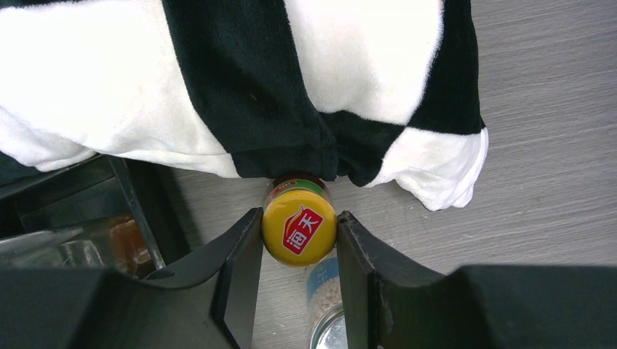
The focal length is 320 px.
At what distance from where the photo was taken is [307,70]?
161mm

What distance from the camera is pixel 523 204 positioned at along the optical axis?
32.5cm

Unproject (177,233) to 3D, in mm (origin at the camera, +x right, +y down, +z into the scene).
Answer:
(-123, 53, 304)

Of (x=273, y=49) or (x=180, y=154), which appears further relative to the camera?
(x=180, y=154)

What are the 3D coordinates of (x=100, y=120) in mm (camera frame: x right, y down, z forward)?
(-116, -33, 177)

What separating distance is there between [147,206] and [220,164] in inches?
3.12

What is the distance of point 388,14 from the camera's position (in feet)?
0.517

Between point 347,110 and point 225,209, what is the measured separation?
18.1cm

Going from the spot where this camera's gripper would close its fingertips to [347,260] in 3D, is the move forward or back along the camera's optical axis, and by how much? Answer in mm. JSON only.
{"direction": "back", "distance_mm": 43}

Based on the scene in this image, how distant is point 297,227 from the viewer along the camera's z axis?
0.131 meters

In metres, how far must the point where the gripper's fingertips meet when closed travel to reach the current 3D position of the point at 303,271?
0.187

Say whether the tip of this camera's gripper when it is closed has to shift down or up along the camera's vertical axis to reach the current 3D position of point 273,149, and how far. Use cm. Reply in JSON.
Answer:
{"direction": "up", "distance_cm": 3.8}

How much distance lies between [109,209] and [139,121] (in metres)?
0.178

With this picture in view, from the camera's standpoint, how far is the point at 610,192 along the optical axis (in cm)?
32.7

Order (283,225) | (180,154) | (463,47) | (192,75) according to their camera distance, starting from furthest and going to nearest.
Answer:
(180,154) > (463,47) > (192,75) > (283,225)

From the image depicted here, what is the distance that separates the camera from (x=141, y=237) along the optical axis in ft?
0.811

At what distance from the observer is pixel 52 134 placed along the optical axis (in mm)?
185

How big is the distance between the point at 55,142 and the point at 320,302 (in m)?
0.198

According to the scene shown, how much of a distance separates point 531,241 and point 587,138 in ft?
0.404

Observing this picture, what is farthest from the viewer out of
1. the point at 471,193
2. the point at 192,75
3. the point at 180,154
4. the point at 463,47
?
the point at 471,193

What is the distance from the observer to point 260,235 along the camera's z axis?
5.22 inches

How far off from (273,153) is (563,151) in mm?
312

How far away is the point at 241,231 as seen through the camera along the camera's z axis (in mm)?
112

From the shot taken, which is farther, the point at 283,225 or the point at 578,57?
the point at 578,57

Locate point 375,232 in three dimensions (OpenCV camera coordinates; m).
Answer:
(0.073, 0.055, 0.322)

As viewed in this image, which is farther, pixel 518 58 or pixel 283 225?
pixel 518 58

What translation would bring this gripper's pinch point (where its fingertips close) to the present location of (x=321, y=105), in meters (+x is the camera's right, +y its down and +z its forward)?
(0.013, -0.060, 0.032)
